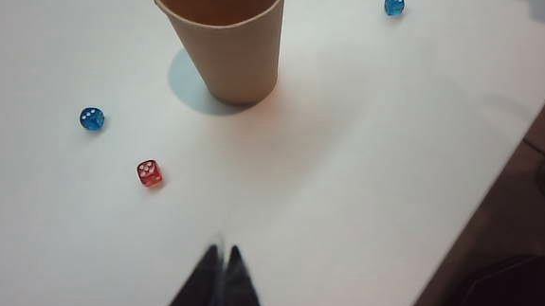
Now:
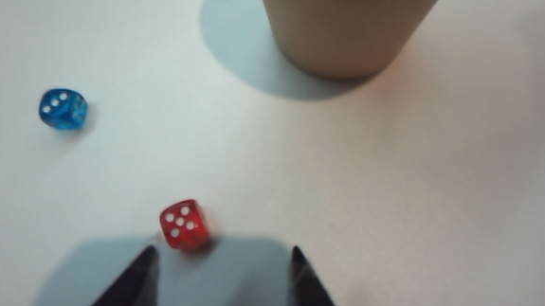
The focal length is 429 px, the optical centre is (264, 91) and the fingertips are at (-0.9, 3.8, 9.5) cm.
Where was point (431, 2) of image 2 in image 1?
[275, 57]
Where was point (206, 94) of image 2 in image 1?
[169, 113]
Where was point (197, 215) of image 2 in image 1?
[155, 167]
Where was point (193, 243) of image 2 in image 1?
[152, 180]
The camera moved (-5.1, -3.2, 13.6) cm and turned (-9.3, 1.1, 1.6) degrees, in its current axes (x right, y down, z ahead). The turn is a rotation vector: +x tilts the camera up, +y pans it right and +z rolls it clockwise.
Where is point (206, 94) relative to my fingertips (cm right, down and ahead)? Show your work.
Same point in image 1: (169, 113)
Lens distortion: small
Corrected for the turn = (169, 113) rotated by (9.3, -1.1, -1.6) degrees = (160, 46)
Shift in y = 46 - 94 = -48 px
Pixels from centre = 46 - 91 = -45 px
Depth = (focal length · move down - pixels from centre · move ahead) / shift = (429 · (-3.2) - (-45) · 13.6) / (-48) = (-1372.8 - (-612)) / (-48) = -760.8 / (-48) = 15.8 cm
Right of the camera = (x - centre x) · depth / focal length = (206 - 264) · 15.8 / 429 = -2.1 cm
Down from the camera = (y - centre y) · depth / focal length = (94 - 91) · 15.8 / 429 = 0.1 cm
From the fingertips = (right, down, depth) - fingertips = (-2.1, 0.1, 15.8) - (-0.9, 3.8, 9.5) = (-1.2, -3.7, 6.3) cm
Is that point where the fingertips would close? no
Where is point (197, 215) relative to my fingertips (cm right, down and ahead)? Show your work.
Same point in image 1: (155, 167)
Lens distortion: small
Corrected for the turn = (155, 167) rotated by (9.3, -1.1, -1.6) degrees = (149, 100)
Shift in y = 100 - 215 = -115 px
Pixels from centre = 100 - 91 = 9 px
Depth = (focal length · move down - pixels from centre · move ahead) / shift = (429 · (-3.2) - 9 · 13.6) / (-115) = (-1372.8 - 122.4) / (-115) = -1495.2 / (-115) = 13.0 cm
Right of the camera = (x - centre x) · depth / focal length = (197 - 264) · 13.0 / 429 = -2.0 cm
Down from the camera = (y - centre y) · depth / focal length = (215 - 91) · 13.0 / 429 = 3.8 cm
From the fingertips = (right, down, depth) - fingertips = (-2.0, 3.8, 13.0) - (-0.9, 3.8, 9.5) = (-1.1, 0.0, 3.5) cm
Is that point where the fingertips would close? no
